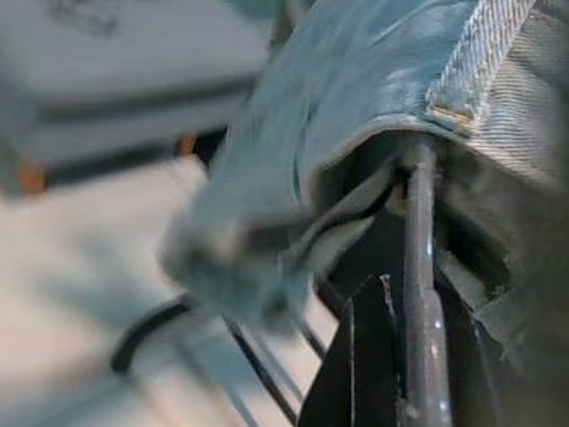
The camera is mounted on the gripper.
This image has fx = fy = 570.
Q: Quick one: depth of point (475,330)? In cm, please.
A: approximately 8.4cm
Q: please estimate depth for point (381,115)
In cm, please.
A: approximately 11.0cm
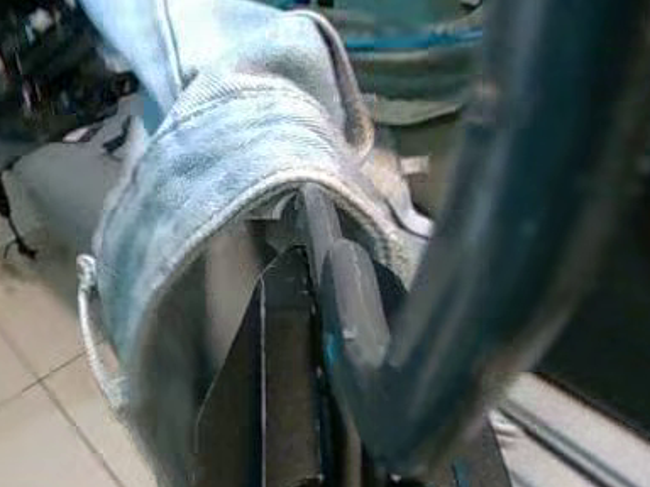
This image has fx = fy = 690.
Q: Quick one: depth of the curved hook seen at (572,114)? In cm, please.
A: approximately 5.7cm
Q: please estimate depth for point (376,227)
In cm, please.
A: approximately 11.1cm
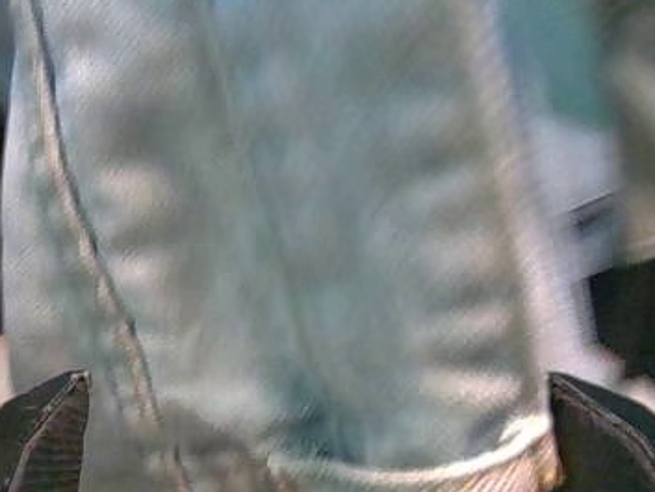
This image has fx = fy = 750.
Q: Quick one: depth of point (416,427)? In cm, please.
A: approximately 10.2cm
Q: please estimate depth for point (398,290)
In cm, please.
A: approximately 9.8cm
